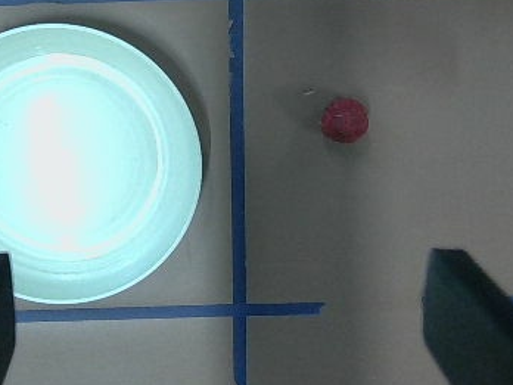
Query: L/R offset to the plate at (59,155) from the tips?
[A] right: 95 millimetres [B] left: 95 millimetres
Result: B
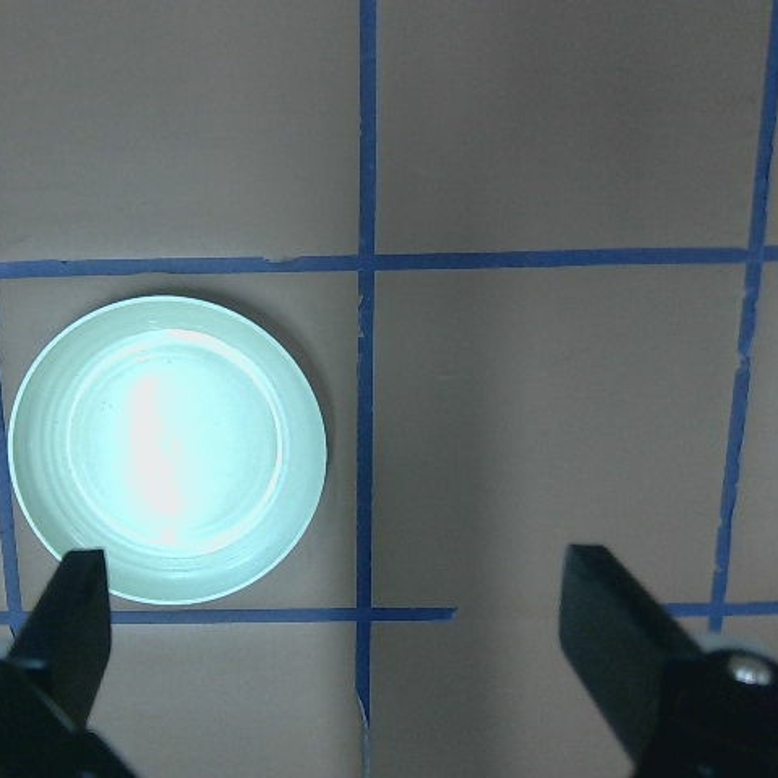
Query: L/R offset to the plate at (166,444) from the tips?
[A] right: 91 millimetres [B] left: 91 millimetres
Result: B
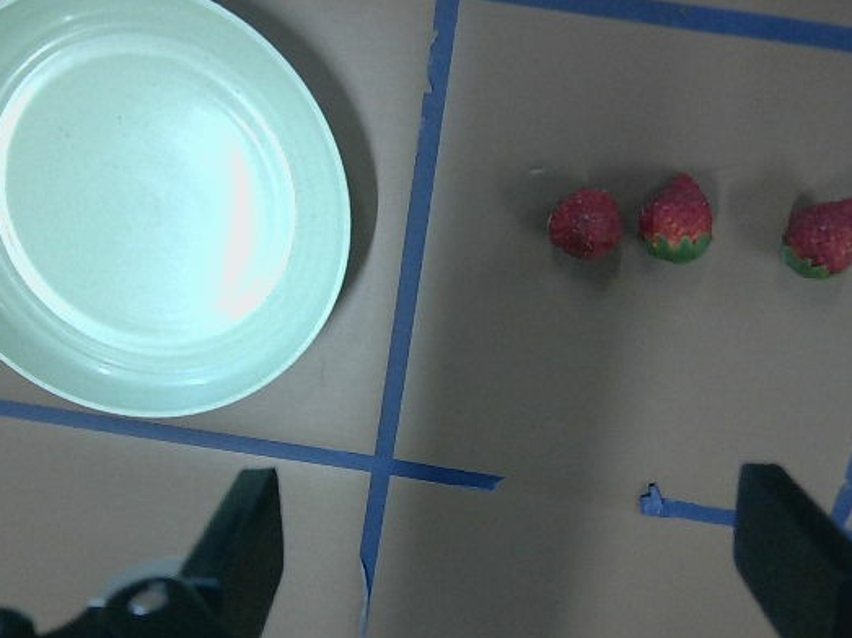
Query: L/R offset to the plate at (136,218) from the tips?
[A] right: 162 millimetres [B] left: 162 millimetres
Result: B
